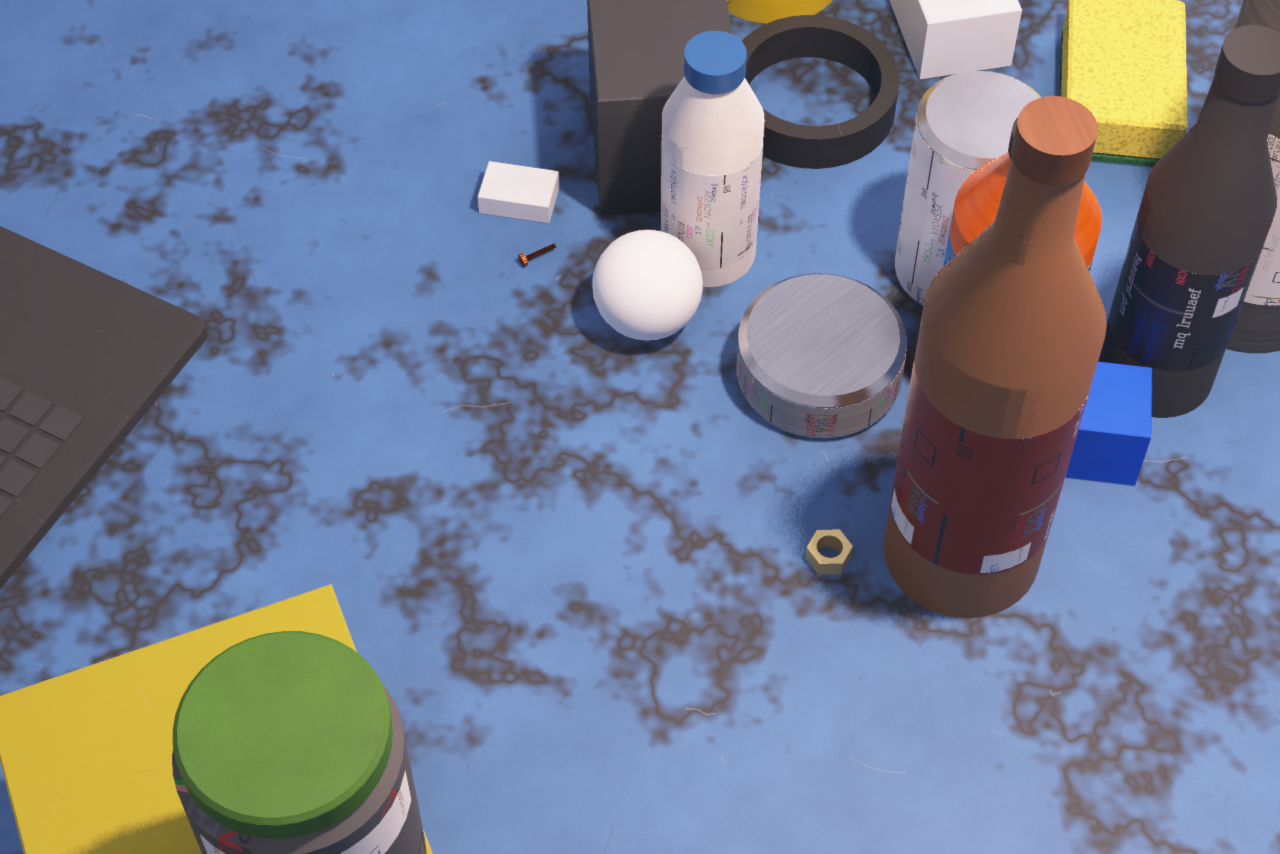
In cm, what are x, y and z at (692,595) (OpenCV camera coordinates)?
(2.5, 8.1, 104.4)

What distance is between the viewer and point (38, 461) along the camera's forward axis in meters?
1.074

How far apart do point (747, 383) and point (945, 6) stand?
0.269 metres

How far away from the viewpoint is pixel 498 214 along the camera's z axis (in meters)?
1.181

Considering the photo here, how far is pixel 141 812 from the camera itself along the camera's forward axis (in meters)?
0.880

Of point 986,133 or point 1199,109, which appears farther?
point 1199,109

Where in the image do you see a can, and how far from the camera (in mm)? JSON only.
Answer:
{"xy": [821, 355], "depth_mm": 1083}

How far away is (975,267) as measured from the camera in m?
0.873

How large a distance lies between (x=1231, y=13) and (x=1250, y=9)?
0.301m

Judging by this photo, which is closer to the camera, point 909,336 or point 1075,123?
point 1075,123

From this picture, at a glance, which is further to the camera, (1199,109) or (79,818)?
(1199,109)

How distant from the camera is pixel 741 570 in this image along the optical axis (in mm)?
1052

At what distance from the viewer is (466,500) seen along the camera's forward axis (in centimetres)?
107.6

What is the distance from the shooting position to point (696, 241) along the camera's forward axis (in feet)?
3.688

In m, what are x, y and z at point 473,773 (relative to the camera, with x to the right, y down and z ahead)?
(-0.076, 0.158, 0.990)

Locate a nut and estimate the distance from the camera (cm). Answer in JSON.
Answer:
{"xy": [829, 541], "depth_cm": 105.6}

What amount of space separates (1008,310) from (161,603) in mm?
435

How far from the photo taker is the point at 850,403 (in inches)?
42.16

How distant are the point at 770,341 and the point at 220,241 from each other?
309mm
